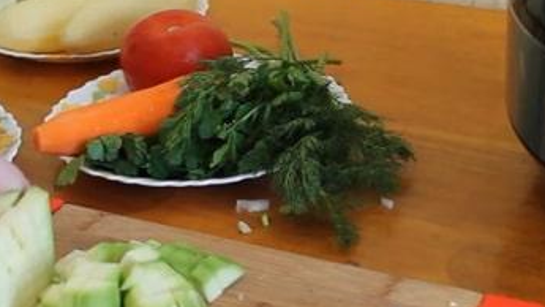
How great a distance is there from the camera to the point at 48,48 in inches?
46.2

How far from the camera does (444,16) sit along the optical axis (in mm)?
1241

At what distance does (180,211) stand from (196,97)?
0.29ft

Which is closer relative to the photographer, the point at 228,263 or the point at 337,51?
the point at 228,263

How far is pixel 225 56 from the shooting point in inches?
40.5

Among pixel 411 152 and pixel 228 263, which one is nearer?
pixel 228 263

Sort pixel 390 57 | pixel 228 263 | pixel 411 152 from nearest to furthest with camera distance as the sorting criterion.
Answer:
1. pixel 228 263
2. pixel 411 152
3. pixel 390 57

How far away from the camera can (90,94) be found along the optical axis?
3.51 feet

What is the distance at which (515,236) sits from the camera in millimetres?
852

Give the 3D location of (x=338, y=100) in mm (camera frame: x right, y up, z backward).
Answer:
(53, 43, -953)

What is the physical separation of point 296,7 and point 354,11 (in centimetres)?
6

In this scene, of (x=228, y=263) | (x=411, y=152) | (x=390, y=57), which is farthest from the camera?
(x=390, y=57)

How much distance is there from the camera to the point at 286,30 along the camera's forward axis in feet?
3.30

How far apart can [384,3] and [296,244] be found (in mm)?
483

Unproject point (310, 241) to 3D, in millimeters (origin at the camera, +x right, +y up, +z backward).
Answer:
(28, -64, -870)

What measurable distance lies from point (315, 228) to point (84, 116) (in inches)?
8.3

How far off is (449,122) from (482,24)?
0.77 ft

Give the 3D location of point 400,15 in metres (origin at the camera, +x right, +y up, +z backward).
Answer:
(0.14, 0.15, -1.25)

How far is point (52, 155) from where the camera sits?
3.25ft

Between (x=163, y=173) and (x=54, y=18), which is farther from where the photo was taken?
(x=54, y=18)

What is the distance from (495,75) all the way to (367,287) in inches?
15.7

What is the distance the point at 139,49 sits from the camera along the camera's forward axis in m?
1.03

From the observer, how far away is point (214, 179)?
0.91m
